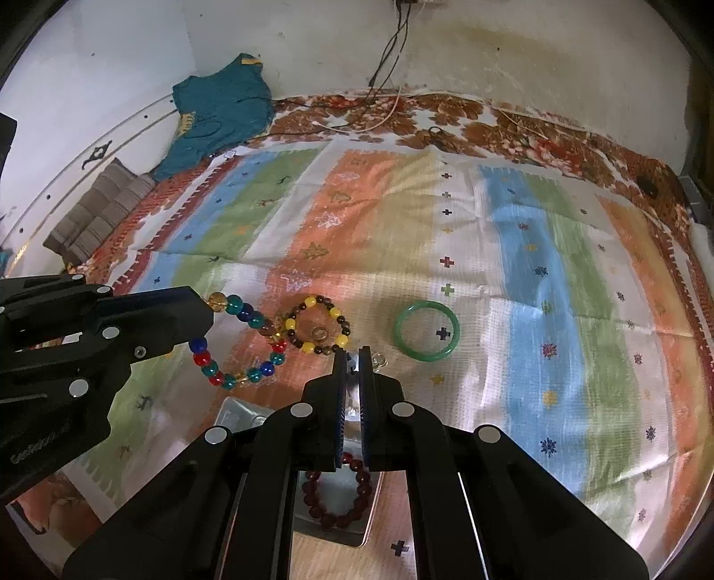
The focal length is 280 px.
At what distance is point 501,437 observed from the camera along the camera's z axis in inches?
2.42

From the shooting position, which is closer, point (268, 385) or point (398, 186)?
point (268, 385)

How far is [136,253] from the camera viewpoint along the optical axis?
44.5 cm

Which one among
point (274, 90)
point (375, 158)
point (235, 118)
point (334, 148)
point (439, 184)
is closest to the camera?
point (439, 184)

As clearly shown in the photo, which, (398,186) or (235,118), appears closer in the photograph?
(398,186)

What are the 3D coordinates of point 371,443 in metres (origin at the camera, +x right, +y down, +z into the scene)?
(0.004, 0.043, 0.069)

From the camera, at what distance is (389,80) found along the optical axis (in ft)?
2.403

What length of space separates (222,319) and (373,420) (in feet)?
0.998

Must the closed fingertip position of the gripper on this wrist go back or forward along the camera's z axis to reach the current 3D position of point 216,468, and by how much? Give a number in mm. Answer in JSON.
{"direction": "back", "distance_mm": 78}

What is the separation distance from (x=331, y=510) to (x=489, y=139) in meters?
0.830

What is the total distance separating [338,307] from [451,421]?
0.612 feet

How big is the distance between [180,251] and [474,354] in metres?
0.492

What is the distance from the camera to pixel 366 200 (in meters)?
0.459

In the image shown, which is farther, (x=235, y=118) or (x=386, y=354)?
(x=235, y=118)

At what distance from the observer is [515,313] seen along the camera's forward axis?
291 millimetres

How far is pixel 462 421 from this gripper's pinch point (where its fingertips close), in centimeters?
16.6

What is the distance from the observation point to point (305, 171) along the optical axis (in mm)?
536

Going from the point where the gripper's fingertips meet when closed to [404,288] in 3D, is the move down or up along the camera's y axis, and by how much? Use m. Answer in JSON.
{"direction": "up", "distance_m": 0.041}

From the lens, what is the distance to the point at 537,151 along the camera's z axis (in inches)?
22.11

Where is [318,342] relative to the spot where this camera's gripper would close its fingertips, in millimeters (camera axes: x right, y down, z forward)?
(-44, 21, 178)

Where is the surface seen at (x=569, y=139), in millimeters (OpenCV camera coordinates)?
(654, -469, 550)

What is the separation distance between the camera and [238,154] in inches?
26.06

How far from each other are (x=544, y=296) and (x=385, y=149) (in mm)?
478

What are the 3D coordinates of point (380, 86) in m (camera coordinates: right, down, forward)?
(0.084, -0.717, 0.760)

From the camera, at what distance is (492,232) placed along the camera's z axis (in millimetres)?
387

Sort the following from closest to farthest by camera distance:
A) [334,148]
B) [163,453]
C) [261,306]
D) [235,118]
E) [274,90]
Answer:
[163,453] → [261,306] → [334,148] → [235,118] → [274,90]

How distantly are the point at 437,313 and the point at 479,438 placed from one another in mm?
256
